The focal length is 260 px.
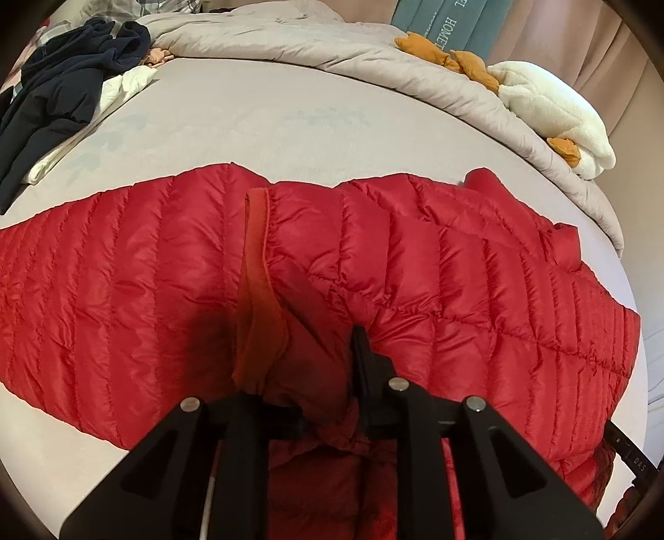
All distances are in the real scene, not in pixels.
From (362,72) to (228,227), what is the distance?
434 mm

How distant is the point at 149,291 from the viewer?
0.319 feet

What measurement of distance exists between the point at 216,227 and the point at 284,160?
11.5 centimetres

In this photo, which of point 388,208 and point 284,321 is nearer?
point 284,321

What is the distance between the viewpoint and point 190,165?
0.18 meters

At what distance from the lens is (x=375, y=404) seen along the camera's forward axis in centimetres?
7.1

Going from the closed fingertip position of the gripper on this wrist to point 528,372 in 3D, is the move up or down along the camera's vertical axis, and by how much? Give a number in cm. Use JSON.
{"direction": "down", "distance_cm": 3.4}

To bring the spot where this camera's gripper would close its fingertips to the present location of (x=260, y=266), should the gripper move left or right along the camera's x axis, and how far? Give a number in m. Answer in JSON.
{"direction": "left", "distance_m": 0.029}

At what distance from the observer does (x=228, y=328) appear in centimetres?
9.7

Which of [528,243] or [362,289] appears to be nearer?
[362,289]

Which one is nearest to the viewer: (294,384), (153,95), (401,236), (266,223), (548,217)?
(294,384)

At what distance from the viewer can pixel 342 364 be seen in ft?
0.29

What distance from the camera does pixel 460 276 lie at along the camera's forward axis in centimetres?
14.1

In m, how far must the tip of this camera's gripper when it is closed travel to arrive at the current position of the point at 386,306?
0.03

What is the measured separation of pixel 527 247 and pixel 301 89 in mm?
345

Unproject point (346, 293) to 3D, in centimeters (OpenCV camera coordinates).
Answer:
(0.7, 1.1, 11.8)

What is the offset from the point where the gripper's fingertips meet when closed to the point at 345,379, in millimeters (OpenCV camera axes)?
(5, 5, -45)

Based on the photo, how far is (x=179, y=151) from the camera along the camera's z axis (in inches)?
7.24

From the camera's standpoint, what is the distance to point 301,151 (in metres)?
0.21

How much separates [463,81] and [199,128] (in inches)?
20.13

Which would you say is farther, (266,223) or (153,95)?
(153,95)

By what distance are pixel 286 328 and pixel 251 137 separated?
0.20 m

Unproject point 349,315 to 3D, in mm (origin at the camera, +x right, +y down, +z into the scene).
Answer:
(7, 20, 114)

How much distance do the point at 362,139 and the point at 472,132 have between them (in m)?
0.28

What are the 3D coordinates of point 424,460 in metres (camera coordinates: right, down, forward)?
(0.022, 0.045, 0.045)

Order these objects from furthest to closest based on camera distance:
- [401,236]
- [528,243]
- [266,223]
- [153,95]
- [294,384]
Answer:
1. [153,95]
2. [528,243]
3. [401,236]
4. [266,223]
5. [294,384]

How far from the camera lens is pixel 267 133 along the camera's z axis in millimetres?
218
